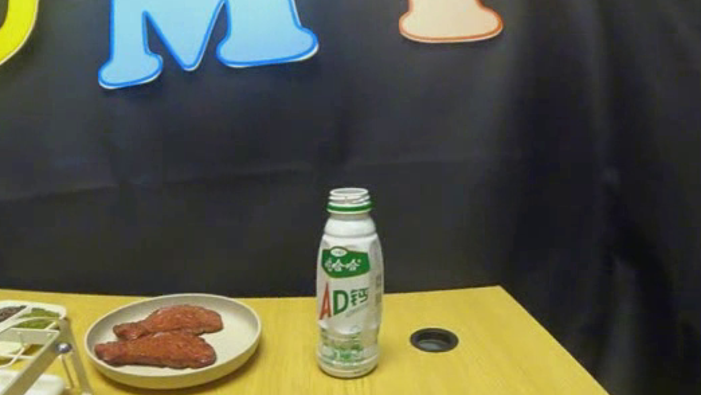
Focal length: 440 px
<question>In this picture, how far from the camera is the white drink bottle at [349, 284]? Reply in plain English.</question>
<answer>It's about 356 mm away.</answer>
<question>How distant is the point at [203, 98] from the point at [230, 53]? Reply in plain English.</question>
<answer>About 85 mm, straight-line.</answer>
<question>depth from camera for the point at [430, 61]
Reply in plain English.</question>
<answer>I'd say 595 mm.</answer>
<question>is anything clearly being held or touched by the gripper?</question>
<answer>Nothing is clearly being held or touched in this view.</answer>
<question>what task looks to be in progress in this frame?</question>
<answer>No action is clear, but it looks like a tabletop food-and-drink handling setup.</answer>
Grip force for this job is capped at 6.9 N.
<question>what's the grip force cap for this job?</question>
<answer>6.9 N</answer>
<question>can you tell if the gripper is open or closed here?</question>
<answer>can't tell, jaws not clearly visible</answer>
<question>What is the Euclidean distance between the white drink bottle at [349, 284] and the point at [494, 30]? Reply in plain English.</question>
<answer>roughly 495 mm</answer>
